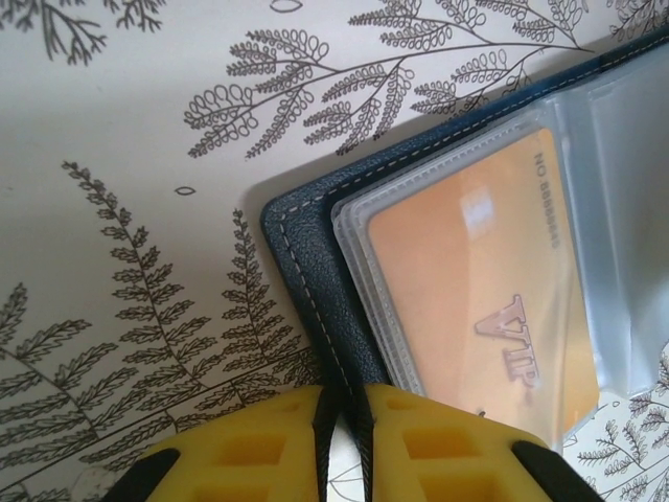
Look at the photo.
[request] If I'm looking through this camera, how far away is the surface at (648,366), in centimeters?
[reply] 12.7 centimetres
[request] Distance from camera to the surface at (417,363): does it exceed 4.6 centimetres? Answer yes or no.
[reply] yes
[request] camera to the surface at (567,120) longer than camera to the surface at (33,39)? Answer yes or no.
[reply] yes
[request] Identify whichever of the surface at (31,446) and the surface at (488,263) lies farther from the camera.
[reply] the surface at (488,263)
